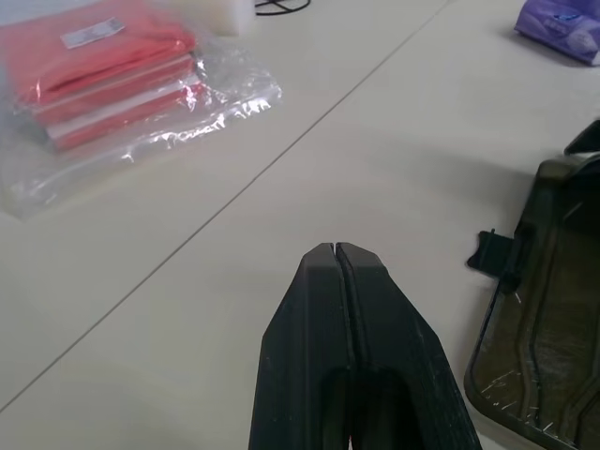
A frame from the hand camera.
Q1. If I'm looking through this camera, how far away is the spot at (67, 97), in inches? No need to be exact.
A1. Approximately 13in.

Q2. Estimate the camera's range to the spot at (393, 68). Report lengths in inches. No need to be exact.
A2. Approximately 17in.

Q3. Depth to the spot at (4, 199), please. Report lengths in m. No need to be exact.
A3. Approximately 0.30m.

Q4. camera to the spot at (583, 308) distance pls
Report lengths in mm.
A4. Approximately 196mm.

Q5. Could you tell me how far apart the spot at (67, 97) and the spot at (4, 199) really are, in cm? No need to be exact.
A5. Approximately 10cm.

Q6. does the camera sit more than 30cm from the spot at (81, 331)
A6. Nope.

